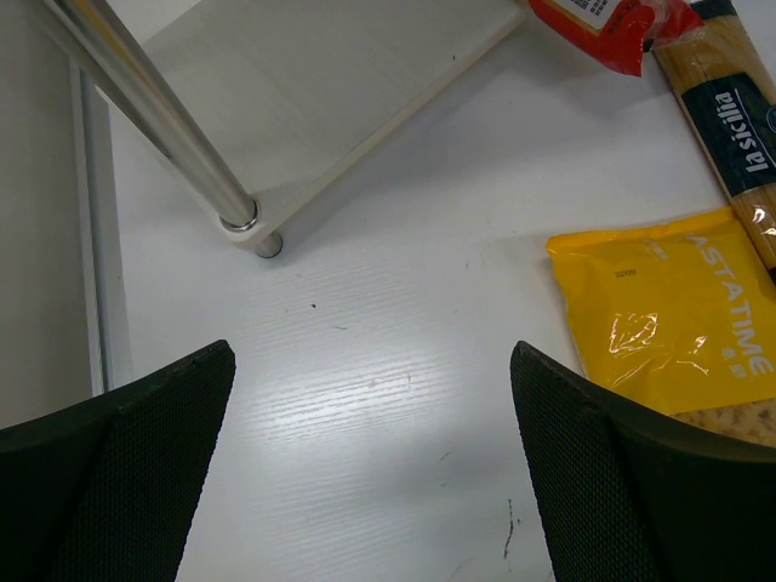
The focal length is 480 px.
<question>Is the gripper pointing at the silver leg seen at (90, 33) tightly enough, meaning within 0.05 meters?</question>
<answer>no</answer>
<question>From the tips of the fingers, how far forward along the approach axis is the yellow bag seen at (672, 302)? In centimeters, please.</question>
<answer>The approach depth from the fingertips to the yellow bag seen at (672, 302) is about 12.4 centimeters.</answer>
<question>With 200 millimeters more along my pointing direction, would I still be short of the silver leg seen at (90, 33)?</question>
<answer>no</answer>
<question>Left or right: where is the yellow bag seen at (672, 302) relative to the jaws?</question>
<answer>The yellow bag seen at (672, 302) is positioned to the gripper's right.</answer>
